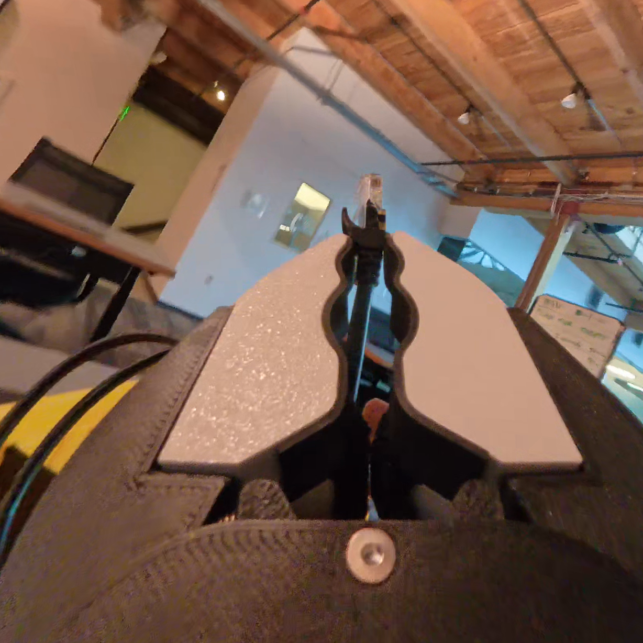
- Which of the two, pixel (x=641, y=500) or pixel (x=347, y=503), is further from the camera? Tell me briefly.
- Probably pixel (x=347, y=503).
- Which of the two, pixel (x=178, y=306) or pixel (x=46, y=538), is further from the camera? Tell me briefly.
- Probably pixel (x=178, y=306).
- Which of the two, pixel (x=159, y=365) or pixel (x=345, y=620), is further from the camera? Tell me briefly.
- Probably pixel (x=159, y=365).
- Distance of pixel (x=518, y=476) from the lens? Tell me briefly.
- Close to 2.5 inches.
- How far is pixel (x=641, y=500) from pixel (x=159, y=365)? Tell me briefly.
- About 3.2 inches apart.
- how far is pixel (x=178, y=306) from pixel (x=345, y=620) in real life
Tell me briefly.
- About 197.9 inches.
